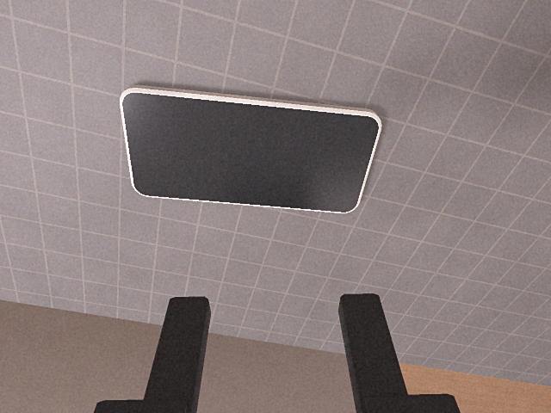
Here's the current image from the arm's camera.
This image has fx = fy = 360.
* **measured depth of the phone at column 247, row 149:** 0.213 metres
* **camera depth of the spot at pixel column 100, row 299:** 0.303 metres
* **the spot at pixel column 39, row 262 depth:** 0.278 metres
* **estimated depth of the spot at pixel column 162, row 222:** 0.255 metres
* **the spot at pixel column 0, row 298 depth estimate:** 0.302 metres
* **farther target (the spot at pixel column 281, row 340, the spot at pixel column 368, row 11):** the spot at pixel column 281, row 340
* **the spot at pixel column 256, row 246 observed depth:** 0.269 metres
